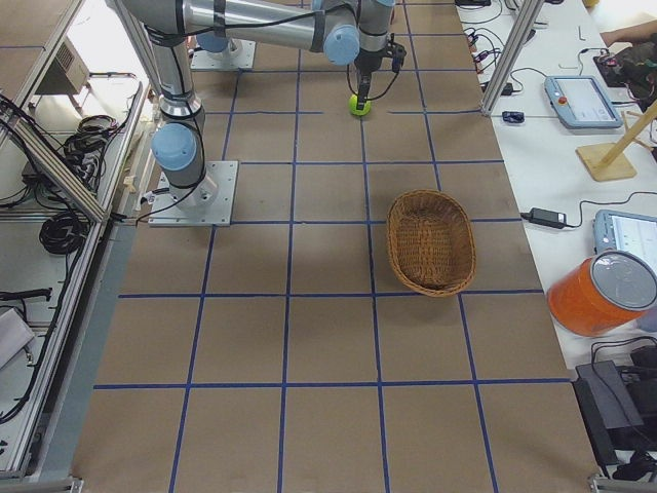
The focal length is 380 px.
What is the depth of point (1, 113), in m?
1.37
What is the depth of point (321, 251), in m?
1.14
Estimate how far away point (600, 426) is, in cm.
89.0
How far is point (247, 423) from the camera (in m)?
0.91
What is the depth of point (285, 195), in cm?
123.4
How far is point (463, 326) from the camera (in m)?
1.01
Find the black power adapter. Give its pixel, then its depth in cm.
(546, 218), 125.4 cm
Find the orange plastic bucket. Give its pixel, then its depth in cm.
(606, 291), 92.2 cm
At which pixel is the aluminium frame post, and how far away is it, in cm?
(526, 23), 110.2 cm
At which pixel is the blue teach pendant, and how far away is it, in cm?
(577, 102), 152.4 cm
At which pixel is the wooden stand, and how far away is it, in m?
(606, 161), 1.367 m
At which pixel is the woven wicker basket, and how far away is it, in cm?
(431, 239), 112.9 cm
